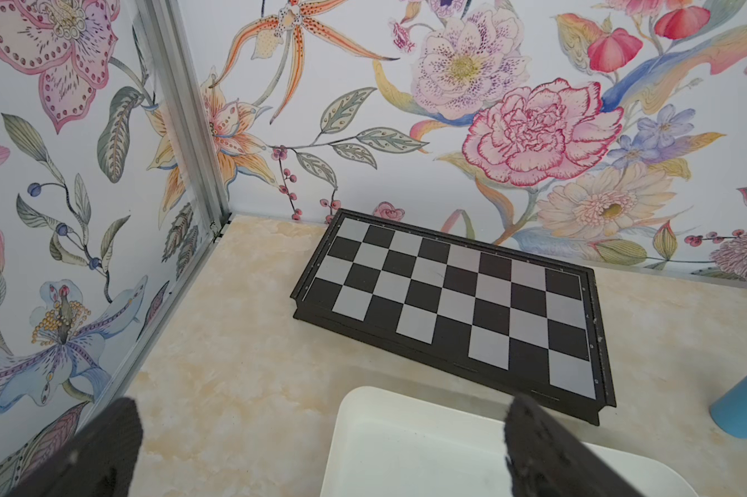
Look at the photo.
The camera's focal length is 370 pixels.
finger alignment to the white rectangular tray at <418, 463>	Right 0.082 m; down 0.245 m.
end effector to the white rectangular tray at <418, 463> axial	0.133 m.
